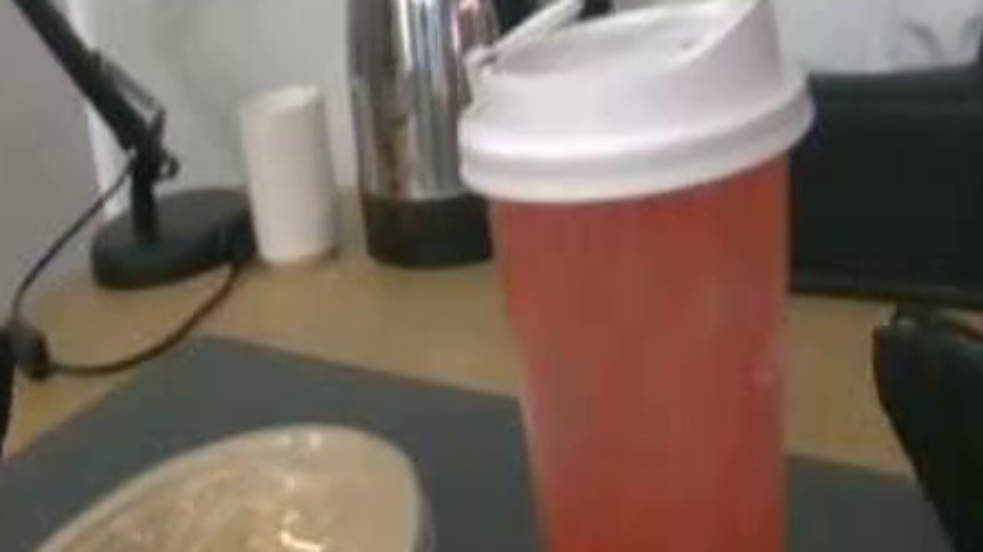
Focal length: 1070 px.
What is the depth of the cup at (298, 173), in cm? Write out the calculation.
Actual size ≈ 6.5 cm
Opposite edges: (248, 182), (330, 169)
Size in pixels = √((330 - 248)² + (182 - 169)²) = 83 px
Depth = focal length × actual size / size in pixels = 1070 × 6.5 / 83 = 83.8 cm
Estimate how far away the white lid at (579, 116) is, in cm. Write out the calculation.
Actual size ≈ 8.4 cm
Opposite edges: (460, 142), (800, 70)
Size in pixels = √((800 - 460)² + (142 - 70)²) = 348 px
Depth = focal length × actual size / size in pixels = 1070 × 8.4 / 348 = 25.8 cm
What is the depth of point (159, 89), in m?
1.23
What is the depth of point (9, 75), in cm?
126.1
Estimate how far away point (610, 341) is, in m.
0.25
